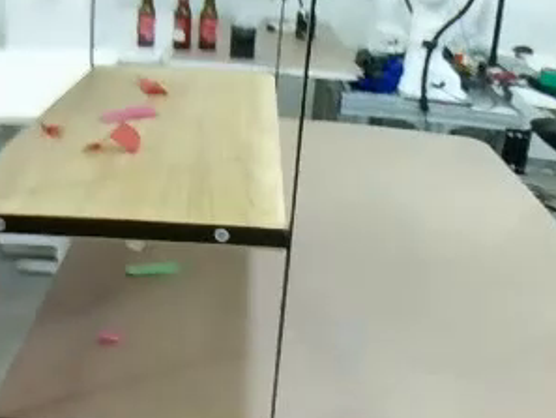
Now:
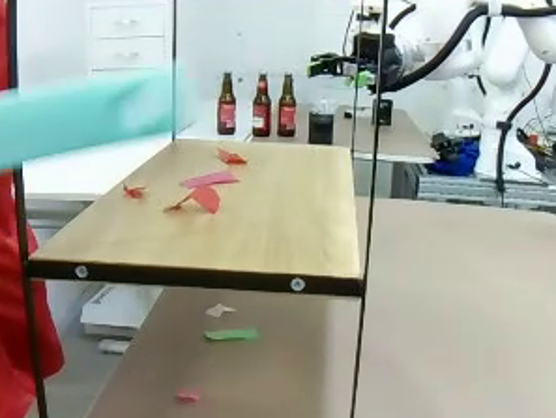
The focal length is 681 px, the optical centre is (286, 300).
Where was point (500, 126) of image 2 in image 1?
[426, 45]
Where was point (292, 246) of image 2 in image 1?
[216, 191]
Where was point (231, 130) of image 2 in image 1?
[150, 43]
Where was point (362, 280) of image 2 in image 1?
[288, 229]
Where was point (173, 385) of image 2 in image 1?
[94, 325]
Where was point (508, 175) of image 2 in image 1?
[432, 94]
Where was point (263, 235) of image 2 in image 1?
[185, 179]
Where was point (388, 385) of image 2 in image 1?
[312, 322]
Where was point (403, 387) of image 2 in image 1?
[327, 324]
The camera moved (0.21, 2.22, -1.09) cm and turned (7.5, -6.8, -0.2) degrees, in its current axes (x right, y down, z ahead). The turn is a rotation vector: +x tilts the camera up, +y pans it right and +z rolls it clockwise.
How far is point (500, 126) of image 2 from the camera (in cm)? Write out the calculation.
In image 1: (426, 45)
Lens distortion: too large to triangulate
Estimated depth ≈ 208.2 cm
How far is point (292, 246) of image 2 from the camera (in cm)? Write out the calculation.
In image 1: (216, 191)
Lens distortion: small
With the camera's turn undone = (216, 191) rotated by (-7.5, 6.8, 0.2) degrees = (298, 281)
Disparity in y = 281 - 246 = 35 px
Pixels from centre = 281 - 300 = -19 px
Depth = (focal length × move down - pixels from centre × move ahead) / disparity = (681 × 2.22 - (-19) × (-1.09)) / 35 = (1511.82 - 20.71) / 35 = 1491.11 / 35 = 42.6 cm
